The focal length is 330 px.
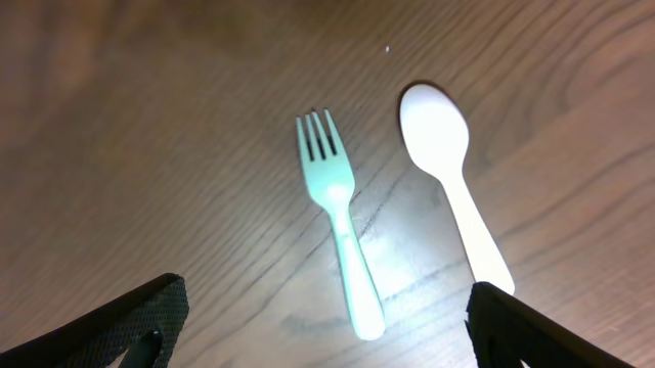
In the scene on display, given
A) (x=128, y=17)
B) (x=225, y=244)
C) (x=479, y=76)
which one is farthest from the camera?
(x=225, y=244)

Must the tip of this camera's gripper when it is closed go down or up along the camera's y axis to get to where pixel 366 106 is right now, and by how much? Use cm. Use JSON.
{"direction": "up", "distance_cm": 7.5}

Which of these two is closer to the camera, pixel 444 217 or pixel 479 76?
pixel 479 76

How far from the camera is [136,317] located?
0.245 ft

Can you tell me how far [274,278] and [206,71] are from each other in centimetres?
12.9

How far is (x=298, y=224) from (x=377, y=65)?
0.325 feet

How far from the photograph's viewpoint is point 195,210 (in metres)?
0.191

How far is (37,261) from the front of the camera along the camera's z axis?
196 millimetres

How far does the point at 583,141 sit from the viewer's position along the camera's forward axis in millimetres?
192

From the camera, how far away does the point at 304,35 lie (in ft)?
0.530

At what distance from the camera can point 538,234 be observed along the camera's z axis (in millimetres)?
213

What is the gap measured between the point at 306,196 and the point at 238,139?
4.9 centimetres

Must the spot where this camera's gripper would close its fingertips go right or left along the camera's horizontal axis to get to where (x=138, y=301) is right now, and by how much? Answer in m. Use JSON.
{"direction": "left", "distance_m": 0.045}

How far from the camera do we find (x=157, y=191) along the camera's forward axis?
185 mm

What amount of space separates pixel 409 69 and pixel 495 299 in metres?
0.125

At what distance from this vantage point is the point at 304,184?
7.45 inches

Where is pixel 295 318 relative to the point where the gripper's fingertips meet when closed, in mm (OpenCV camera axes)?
(-20, 57, 129)

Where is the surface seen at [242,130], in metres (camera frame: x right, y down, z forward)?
(-0.044, -0.028, 0.176)

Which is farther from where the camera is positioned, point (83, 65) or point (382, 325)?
point (382, 325)

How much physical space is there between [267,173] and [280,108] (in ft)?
0.120

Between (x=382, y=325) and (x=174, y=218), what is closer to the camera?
(x=174, y=218)

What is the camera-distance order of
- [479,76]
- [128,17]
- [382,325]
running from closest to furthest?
[128,17]
[479,76]
[382,325]

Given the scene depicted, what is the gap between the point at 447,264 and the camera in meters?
0.217

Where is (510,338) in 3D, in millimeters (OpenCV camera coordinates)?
(42, 36, 75)

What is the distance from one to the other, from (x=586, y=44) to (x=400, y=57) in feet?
0.326

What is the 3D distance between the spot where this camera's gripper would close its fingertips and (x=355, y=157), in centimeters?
10.5

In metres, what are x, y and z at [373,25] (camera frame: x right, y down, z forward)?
(0.024, -0.077, 0.162)
